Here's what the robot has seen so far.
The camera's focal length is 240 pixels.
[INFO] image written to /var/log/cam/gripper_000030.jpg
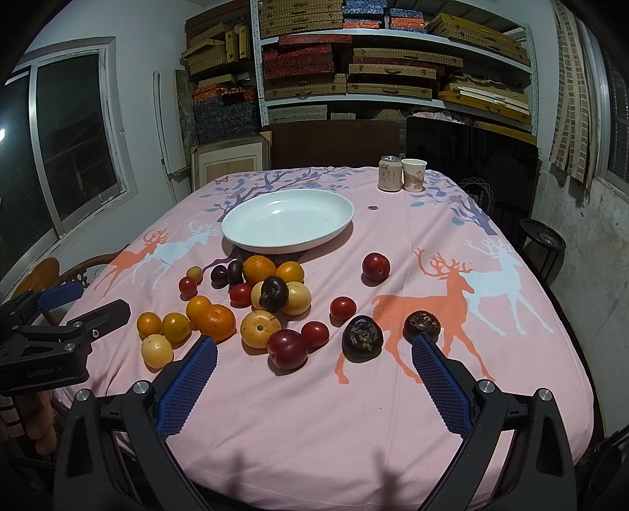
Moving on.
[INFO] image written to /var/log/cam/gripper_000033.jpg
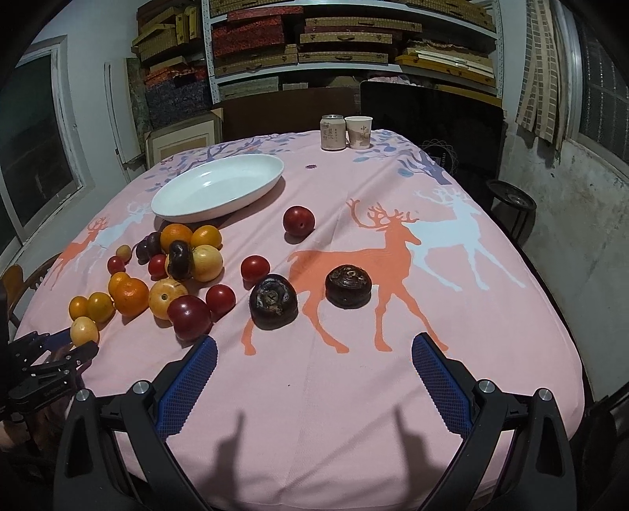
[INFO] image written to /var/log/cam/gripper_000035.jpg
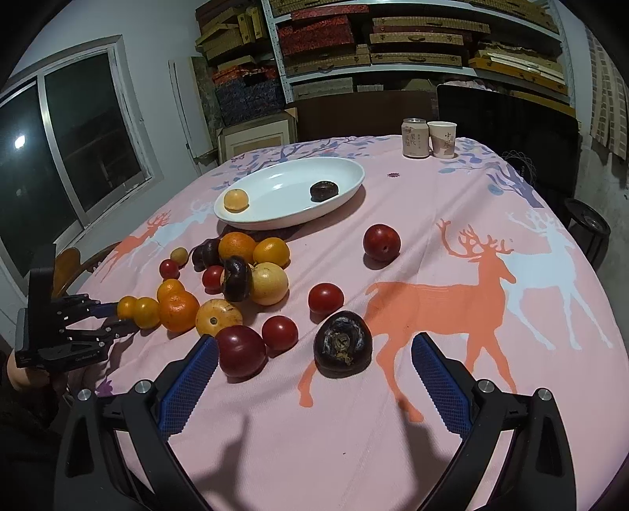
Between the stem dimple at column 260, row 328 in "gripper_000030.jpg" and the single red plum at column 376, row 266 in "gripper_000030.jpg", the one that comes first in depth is the stem dimple.
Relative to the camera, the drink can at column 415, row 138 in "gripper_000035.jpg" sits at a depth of 45.4 centimetres.
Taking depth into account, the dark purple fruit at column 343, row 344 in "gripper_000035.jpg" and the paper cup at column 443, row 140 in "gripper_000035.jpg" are 51.5 centimetres apart.
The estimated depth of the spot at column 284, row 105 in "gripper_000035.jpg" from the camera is 137.0 centimetres.
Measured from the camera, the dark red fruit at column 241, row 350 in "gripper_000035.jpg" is 16.0 centimetres away.
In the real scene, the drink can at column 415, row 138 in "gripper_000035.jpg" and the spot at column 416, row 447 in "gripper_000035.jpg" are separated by 55.3 centimetres, point to point.
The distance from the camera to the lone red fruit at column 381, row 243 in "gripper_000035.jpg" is 23.0 centimetres.
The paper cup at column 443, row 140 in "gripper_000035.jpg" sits 43.8 centimetres from the camera.
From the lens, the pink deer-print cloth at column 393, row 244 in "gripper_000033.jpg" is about 27.8 centimetres away.
